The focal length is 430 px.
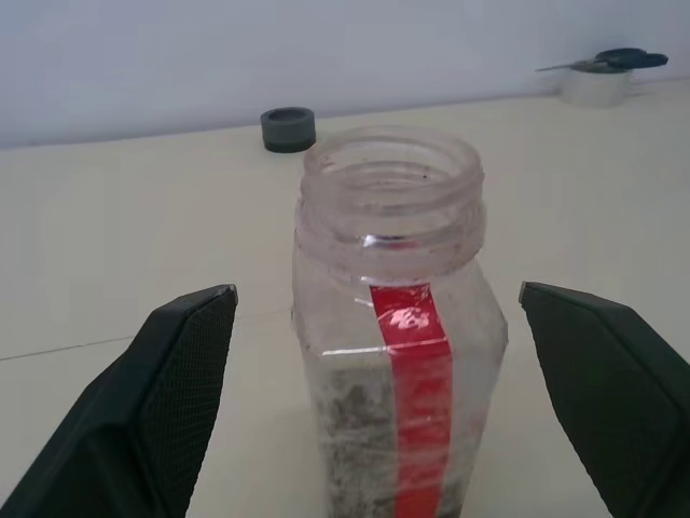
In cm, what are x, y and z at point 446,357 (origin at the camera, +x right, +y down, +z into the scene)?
(2.3, 2.2, 9.5)

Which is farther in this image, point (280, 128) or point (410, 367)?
point (280, 128)

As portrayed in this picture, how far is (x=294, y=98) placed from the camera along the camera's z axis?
558mm

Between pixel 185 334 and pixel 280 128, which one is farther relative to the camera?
pixel 280 128

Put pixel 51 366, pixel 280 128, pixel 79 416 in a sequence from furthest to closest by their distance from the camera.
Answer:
1. pixel 280 128
2. pixel 51 366
3. pixel 79 416

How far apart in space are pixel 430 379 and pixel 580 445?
3.2 cm

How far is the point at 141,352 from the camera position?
0.07 meters

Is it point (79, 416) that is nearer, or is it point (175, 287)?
point (79, 416)

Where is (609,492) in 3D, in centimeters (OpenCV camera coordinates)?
(4.4, 3.8, 6.9)

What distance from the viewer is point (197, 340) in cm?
7.7

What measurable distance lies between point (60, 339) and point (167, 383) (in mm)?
229

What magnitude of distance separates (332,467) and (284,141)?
1.297 feet

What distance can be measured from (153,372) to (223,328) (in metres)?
0.03

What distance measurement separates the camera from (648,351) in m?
0.07

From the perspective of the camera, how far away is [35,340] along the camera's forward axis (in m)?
0.25

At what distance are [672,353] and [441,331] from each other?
0.04 metres

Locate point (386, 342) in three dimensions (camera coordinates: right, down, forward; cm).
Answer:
(0.9, 1.8, 9.4)

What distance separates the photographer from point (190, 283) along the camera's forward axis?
0.932 ft

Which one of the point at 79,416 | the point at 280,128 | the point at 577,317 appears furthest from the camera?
the point at 280,128

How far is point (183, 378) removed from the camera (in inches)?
2.73

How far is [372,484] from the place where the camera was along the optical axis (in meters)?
0.12

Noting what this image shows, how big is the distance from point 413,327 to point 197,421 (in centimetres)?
4.8

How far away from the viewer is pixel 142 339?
0.07m
